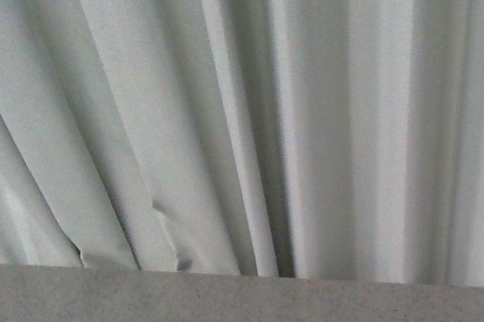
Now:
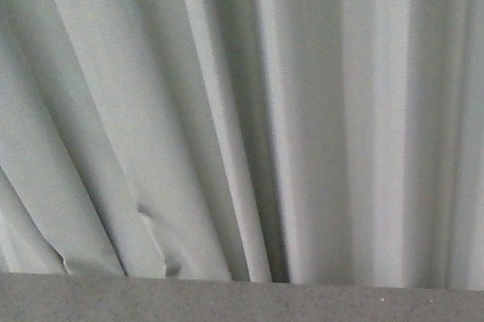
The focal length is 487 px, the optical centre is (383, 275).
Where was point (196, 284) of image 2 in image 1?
[207, 278]
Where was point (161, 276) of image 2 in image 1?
[173, 269]
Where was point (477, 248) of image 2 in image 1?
[475, 245]
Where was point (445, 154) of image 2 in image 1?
[446, 155]
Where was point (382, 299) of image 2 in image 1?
[384, 293]
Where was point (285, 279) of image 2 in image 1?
[292, 274]
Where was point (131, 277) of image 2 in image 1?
[144, 270]
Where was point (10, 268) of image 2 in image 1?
[29, 261]
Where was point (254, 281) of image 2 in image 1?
[261, 275]
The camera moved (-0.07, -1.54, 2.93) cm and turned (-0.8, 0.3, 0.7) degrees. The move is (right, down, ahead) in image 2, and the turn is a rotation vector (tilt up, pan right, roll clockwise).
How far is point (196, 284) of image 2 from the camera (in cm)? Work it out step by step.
Match in image 1: (207, 278)
Lens distortion: small
Corrected for the turn = (207, 278) rotated by (0.8, -0.3, -0.7) degrees = (204, 273)
Shift in y = 273 - 284 = -11 px
Pixels from centre = 273 - 275 = -2 px
Depth = (focal length * move down - pixels from centre * move ahead) / shift = (487 * (-1.54) - (-2) * 2.93) / (-11) = (-749.98 - (-5.86)) / (-11) = -744.12 / (-11) = 67.6 cm
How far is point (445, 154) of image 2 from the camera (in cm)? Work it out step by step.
Match in image 1: (446, 155)
Lens distortion: small
Corrected for the turn = (446, 155) rotated by (0.8, -0.3, -0.7) degrees = (442, 147)
Shift in y = 147 - 154 = -7 px, too small to triangulate
Depth ≈ 60.5 cm
